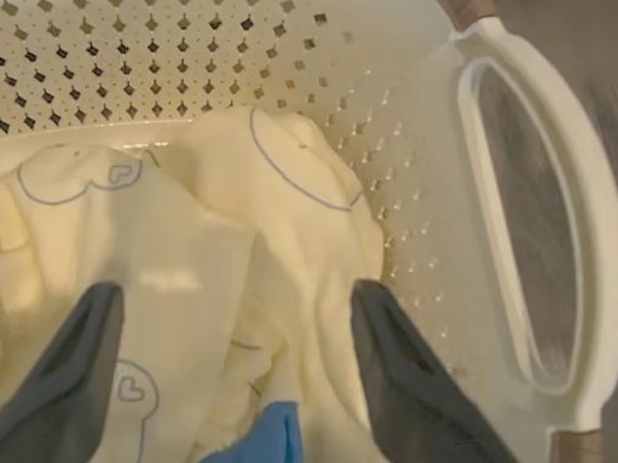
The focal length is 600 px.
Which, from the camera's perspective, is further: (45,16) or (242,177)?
(242,177)

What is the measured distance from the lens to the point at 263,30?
0.679 ft

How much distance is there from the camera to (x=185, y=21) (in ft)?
0.67

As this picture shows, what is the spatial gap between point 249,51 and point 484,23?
0.286 ft

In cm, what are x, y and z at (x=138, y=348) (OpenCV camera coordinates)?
(-6.1, 4.2, 20.7)

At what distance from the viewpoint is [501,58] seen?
0.532ft

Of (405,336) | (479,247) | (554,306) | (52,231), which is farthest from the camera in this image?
(554,306)

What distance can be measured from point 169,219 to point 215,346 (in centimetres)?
5.0

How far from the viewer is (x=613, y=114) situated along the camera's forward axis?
0.36 metres

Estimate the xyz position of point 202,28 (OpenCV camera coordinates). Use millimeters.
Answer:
(-38, -73, 207)

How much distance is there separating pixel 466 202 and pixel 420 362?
111mm

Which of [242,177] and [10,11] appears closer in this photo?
[10,11]

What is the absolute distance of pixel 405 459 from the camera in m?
0.08

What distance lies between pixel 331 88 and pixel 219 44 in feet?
0.15

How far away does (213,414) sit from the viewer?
0.22 metres

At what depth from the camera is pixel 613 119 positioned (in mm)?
364

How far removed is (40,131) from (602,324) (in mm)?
214

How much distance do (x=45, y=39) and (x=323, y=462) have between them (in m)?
0.19

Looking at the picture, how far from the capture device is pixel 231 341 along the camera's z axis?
0.718ft

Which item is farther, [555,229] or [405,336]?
[555,229]

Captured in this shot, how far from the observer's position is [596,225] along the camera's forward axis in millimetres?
147

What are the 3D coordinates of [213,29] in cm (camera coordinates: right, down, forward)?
(-3.4, -7.2, 20.9)

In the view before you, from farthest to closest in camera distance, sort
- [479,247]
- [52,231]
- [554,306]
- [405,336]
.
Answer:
1. [554,306]
2. [52,231]
3. [479,247]
4. [405,336]
